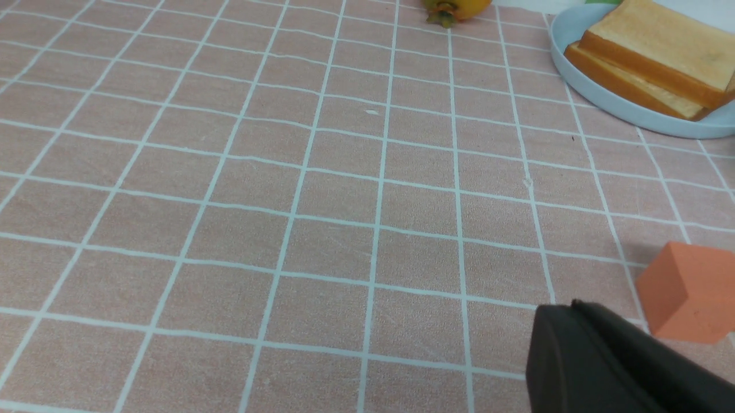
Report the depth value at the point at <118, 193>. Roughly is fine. It's roughly 28 cm from the lens.
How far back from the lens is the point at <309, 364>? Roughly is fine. Roughly 23 cm from the viewpoint.
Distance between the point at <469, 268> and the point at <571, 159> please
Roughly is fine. They're about 13 cm apart.
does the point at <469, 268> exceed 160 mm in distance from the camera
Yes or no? Yes.
